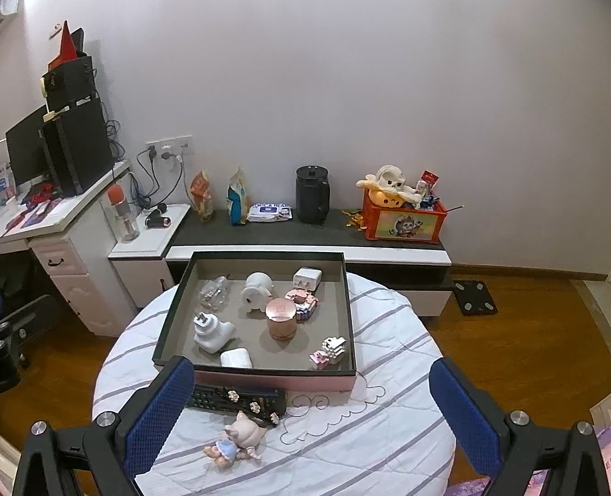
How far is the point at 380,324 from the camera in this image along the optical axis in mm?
434

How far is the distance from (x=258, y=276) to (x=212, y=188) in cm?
93.6

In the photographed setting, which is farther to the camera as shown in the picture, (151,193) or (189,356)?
(151,193)

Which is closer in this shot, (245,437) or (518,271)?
(245,437)

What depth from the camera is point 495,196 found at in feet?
4.00

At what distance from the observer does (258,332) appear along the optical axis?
0.42 m

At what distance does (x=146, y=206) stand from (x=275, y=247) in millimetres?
749

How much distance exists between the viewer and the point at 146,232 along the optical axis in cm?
111.8

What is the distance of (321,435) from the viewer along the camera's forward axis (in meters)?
0.30

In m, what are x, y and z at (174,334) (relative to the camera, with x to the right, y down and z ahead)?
(-0.208, 0.132, 0.394)

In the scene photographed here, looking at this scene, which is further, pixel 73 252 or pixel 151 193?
pixel 151 193

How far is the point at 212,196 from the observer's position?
50.63 inches

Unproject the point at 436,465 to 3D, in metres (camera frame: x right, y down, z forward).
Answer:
(0.170, 0.274, 0.250)

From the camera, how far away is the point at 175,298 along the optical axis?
0.41 metres

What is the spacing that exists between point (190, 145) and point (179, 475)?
3.979 feet

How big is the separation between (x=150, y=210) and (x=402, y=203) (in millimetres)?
1158

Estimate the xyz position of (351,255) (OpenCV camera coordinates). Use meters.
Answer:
(0.174, 0.027, 1.055)

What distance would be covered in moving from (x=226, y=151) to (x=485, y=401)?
1.25m

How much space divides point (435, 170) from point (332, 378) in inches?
45.17

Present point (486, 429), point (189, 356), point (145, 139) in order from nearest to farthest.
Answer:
point (486, 429)
point (189, 356)
point (145, 139)

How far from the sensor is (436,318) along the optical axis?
127.9cm

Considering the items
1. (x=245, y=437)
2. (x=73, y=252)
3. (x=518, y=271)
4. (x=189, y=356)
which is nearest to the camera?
(x=245, y=437)

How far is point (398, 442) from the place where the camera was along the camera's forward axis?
28.4cm
